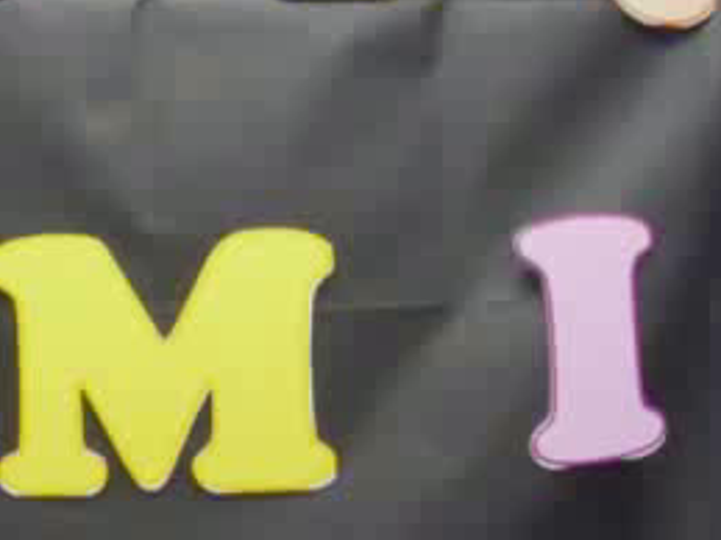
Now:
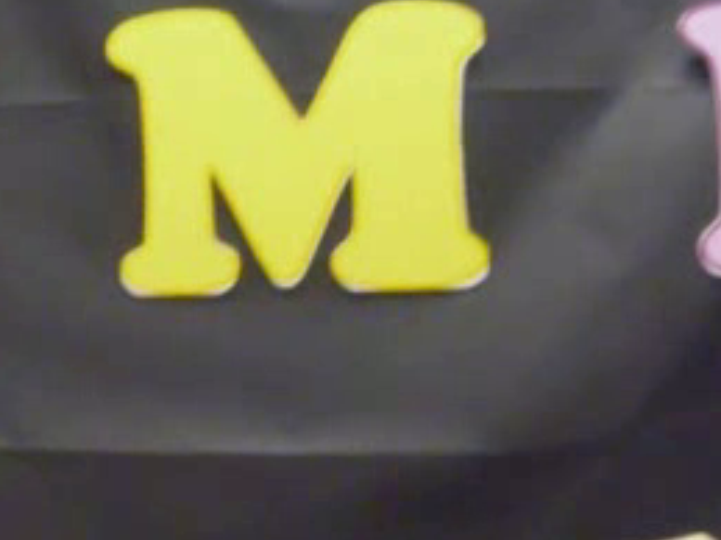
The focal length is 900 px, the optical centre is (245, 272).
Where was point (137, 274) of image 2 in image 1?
[13, 476]
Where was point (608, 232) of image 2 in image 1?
[446, 436]
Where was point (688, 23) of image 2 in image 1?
[523, 240]
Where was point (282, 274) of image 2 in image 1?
[147, 478]
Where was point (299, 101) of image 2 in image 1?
[162, 323]
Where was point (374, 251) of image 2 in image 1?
[232, 458]
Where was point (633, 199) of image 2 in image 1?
[470, 404]
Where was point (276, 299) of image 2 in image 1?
[143, 499]
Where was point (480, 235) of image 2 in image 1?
[328, 442]
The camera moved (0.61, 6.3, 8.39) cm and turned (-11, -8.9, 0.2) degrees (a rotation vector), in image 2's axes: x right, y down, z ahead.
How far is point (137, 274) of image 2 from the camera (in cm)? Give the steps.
Same point in image 1: (13, 476)
Lens distortion: too large to triangulate
Estimated depth: about 85.4 cm
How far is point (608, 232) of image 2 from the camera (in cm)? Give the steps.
Same point in image 1: (446, 436)
Lens distortion: too large to triangulate
Estimated depth: about 78.3 cm
